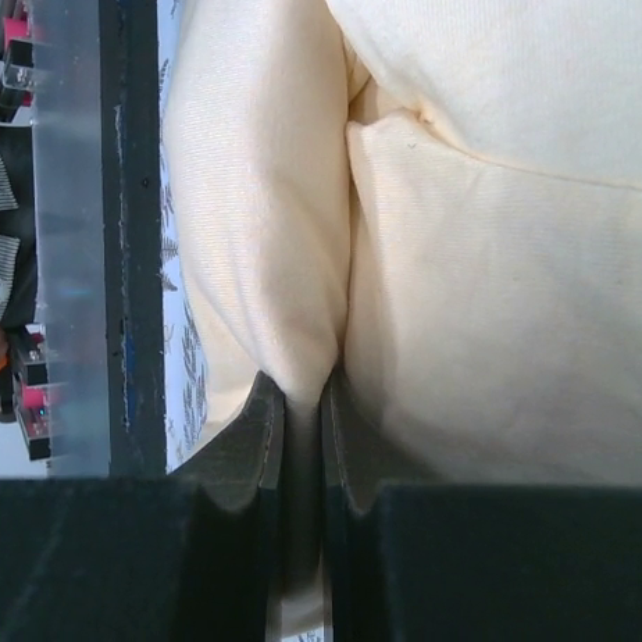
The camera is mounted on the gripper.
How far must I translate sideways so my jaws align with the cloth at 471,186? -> 3.0 cm right.
